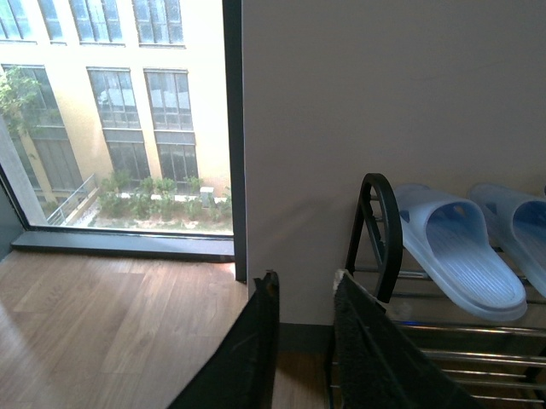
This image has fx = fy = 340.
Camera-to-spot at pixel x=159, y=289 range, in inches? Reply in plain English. The spot at pixel x=159, y=289 sits about 42.7 inches away.
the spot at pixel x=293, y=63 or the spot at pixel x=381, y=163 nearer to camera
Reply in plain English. The spot at pixel x=293, y=63 is closer to the camera.
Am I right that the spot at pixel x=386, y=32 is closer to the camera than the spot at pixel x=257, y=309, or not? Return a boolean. False
